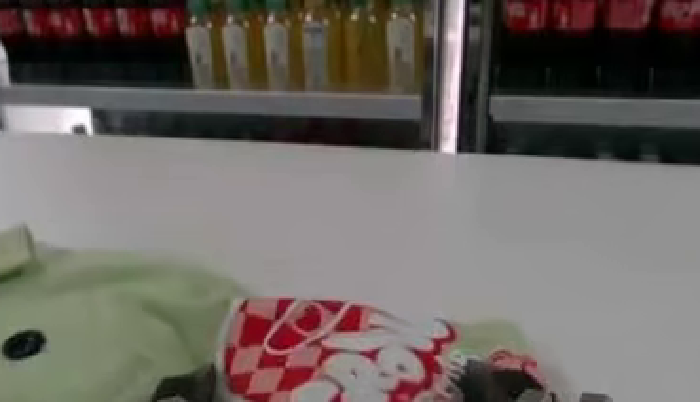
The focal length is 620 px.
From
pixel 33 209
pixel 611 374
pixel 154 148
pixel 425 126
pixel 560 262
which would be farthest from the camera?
pixel 425 126

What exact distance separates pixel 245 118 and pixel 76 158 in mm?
824

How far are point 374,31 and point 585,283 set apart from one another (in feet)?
2.591

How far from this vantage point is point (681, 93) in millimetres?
931

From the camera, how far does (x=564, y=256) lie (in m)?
0.335

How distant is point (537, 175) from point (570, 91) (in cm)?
57.6

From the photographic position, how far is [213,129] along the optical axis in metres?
1.376

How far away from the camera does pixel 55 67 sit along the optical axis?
4.004 feet

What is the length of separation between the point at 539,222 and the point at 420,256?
86 mm

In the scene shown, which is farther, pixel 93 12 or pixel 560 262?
pixel 93 12

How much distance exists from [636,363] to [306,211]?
21.4cm

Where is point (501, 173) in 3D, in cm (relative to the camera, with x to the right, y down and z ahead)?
(11.0, -1.9, 45.8)

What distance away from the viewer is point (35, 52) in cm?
121.7

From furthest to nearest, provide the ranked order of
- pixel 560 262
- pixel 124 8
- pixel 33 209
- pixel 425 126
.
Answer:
pixel 124 8, pixel 425 126, pixel 33 209, pixel 560 262

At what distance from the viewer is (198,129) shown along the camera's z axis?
1.384 m

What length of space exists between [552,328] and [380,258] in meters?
0.099

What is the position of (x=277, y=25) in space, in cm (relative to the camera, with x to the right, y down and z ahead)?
(-12.3, -29.3, 106.1)

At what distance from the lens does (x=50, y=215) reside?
1.328 ft

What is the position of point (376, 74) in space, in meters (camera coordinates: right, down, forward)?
(0.043, -0.208, 1.050)

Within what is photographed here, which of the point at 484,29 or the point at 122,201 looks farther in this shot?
the point at 484,29

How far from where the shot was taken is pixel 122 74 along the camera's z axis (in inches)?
46.53

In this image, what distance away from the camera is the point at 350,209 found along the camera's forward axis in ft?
1.306

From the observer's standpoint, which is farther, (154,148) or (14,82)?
(14,82)
